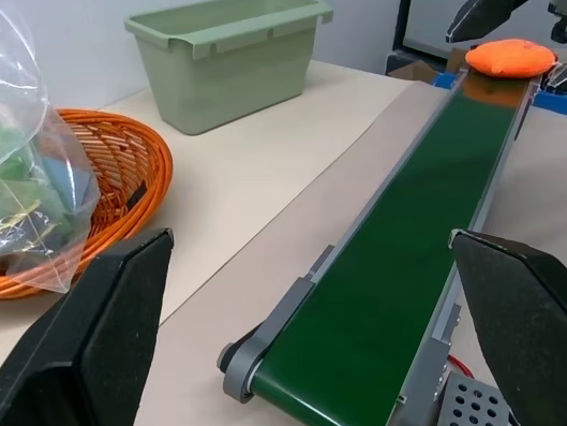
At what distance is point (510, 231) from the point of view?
443 mm

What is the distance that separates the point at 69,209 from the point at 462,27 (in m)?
0.319

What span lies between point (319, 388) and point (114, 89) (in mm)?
578

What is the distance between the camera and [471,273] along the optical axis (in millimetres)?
95

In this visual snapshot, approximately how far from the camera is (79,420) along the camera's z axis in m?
0.062

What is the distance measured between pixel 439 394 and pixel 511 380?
231 millimetres

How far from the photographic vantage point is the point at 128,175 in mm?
466

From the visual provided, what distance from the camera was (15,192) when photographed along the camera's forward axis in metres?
0.322

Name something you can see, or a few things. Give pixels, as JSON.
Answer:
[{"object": "toy", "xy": [509, 57]}]

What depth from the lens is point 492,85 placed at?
589 millimetres

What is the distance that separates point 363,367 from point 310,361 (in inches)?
1.25

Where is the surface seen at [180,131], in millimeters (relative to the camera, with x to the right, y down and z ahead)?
(-149, -118, 613)

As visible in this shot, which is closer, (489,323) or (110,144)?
(489,323)

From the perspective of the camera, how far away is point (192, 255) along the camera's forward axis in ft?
1.371

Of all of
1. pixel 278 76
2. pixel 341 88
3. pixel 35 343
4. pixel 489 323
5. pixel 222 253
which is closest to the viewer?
pixel 35 343

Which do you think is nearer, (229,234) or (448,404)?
(448,404)

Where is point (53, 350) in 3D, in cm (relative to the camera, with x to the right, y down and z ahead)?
(-3.3, 1.9, 5.9)

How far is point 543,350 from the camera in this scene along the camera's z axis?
7.1 centimetres
